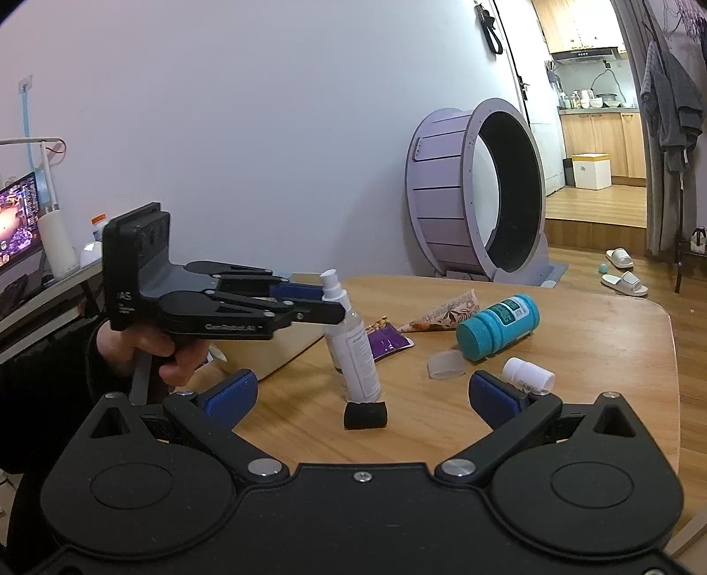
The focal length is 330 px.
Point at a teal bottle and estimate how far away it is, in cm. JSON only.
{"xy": [499, 325], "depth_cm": 31.3}
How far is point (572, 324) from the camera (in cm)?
32.9
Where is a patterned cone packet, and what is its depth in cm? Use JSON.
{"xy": [442, 316], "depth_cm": 38.9}
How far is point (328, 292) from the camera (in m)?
0.272
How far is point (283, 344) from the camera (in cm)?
40.2
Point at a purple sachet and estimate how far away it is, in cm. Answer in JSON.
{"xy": [389, 343], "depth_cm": 38.6}
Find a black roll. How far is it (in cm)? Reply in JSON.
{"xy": [366, 415], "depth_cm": 28.2}
